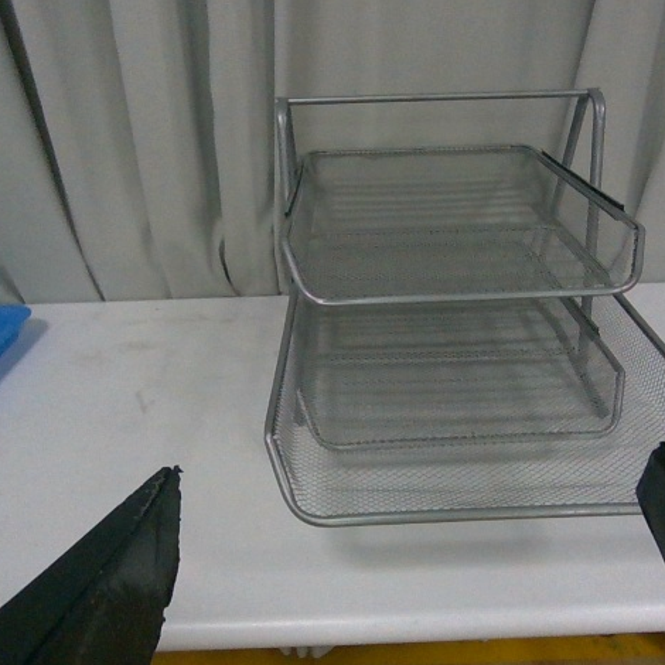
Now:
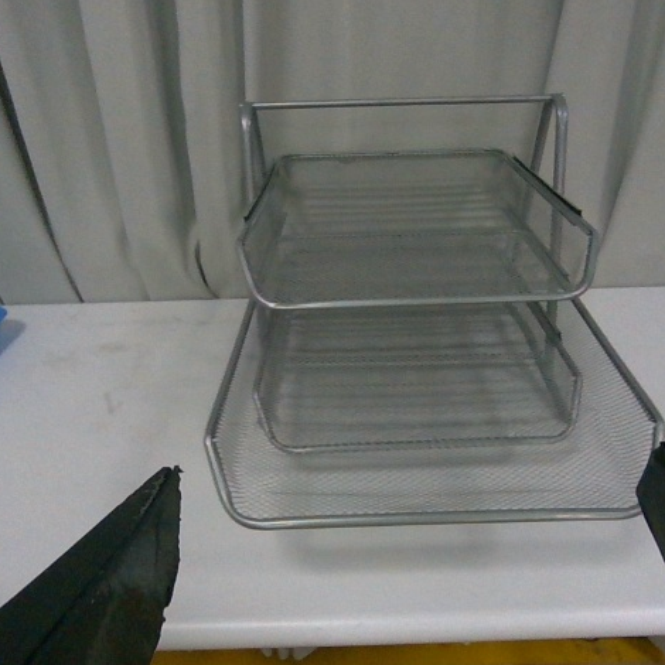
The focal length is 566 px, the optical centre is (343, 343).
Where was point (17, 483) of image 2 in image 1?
[55, 482]
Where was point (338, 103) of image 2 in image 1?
[368, 99]
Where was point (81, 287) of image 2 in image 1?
[103, 286]
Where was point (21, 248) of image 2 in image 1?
[45, 246]
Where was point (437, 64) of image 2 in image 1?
[467, 59]
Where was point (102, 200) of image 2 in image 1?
[127, 197]
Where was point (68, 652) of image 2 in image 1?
on the gripper
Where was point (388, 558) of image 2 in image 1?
[437, 554]
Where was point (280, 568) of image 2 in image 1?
[330, 565]
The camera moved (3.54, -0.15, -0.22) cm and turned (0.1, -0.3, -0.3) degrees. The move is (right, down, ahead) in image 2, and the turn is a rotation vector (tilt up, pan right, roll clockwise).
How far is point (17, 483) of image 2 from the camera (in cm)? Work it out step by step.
Same point in image 1: (55, 482)
Lens distortion: small
Without the rotation = (55, 482) rotated by (-0.1, 0.3, 0.3) degrees = (58, 481)
Shift in x = 58 - 17 = 41 px
Pixels from centre = 58 - 343 = -285 px
Depth = (focal length * move right - pixels from centre * move ahead) / shift = (566 * 3.54 - (-285) * (-0.22)) / 41 = (2003.64 - 62.7) / 41 = 1940.94 / 41 = 47.3 cm
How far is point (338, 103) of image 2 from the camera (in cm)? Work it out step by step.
Same point in image 1: (368, 99)
Lens distortion: small
Without the rotation = (368, 99) rotated by (-0.1, 0.3, 0.3) degrees = (372, 100)
Shift in x = 372 - 338 = 34 px
Pixels from centre = 372 - 343 = 29 px
Depth = (focal length * move right - pixels from centre * move ahead) / shift = (566 * 3.54 - 29 * (-0.22)) / 34 = (2003.64 - (-6.38)) / 34 = 2010.02 / 34 = 59.1 cm
